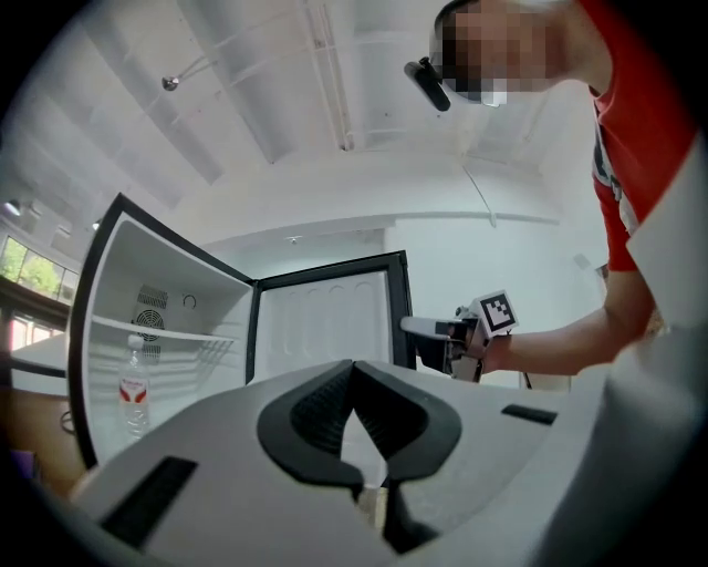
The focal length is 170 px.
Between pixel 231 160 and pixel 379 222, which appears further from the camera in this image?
pixel 231 160

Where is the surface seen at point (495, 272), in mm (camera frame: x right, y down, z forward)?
(1344, -79, 1312)

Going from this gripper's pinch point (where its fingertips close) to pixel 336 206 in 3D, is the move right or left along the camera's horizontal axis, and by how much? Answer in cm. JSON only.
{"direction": "left", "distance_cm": 18.6}

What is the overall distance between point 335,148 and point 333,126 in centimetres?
34.7

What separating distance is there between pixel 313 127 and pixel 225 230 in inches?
74.99

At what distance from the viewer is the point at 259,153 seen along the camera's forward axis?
2.02 m

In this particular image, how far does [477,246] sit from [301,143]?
2.78 metres

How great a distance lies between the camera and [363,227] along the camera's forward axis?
175.6 cm

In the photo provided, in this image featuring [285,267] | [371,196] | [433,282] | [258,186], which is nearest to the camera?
[433,282]

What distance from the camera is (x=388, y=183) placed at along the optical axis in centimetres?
171.5

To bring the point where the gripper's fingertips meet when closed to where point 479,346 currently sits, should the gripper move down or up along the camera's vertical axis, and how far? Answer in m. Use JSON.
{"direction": "down", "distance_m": 0.049}

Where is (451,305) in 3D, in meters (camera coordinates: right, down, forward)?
(0.839, 0.203, 1.300)

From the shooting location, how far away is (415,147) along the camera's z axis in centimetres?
192.9

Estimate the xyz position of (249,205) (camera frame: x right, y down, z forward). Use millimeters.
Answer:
(-1410, -1029, 1939)

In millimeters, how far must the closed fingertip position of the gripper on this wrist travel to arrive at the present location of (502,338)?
248

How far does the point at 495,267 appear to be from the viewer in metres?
1.33

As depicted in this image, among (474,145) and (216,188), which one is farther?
(216,188)

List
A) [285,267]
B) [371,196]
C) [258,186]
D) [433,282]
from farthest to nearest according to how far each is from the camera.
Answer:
[285,267] → [258,186] → [371,196] → [433,282]

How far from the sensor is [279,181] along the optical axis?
201.5cm

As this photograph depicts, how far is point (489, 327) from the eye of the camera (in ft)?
0.67

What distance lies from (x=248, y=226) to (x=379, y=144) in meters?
2.09

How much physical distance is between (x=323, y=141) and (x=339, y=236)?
7.199ft

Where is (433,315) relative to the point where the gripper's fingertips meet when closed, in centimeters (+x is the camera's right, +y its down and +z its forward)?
(65.6, 22.9, 119.6)

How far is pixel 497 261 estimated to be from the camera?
1338mm

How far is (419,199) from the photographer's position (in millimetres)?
1585

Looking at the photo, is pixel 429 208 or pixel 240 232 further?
pixel 240 232

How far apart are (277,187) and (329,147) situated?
1053mm
